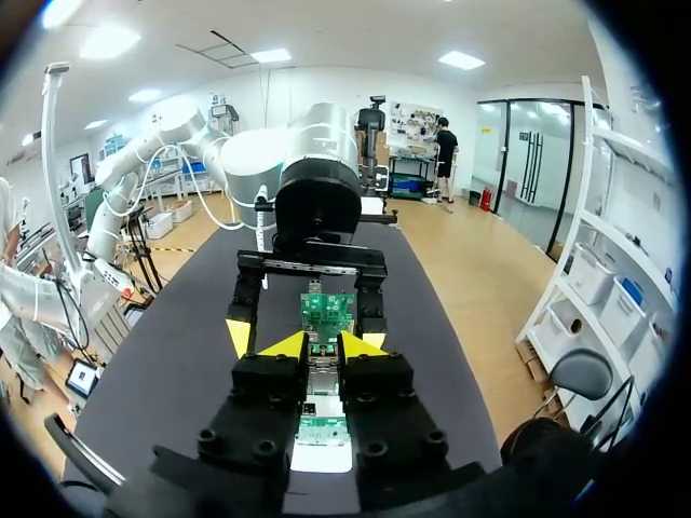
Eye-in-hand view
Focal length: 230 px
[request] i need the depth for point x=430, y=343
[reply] 0.364 metres.
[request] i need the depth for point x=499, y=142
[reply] 2.995 metres.
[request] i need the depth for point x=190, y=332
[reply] 0.367 metres.
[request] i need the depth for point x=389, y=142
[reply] 3.651 metres.
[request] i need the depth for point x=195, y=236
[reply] 2.452 metres.
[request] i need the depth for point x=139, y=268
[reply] 1.782 metres.
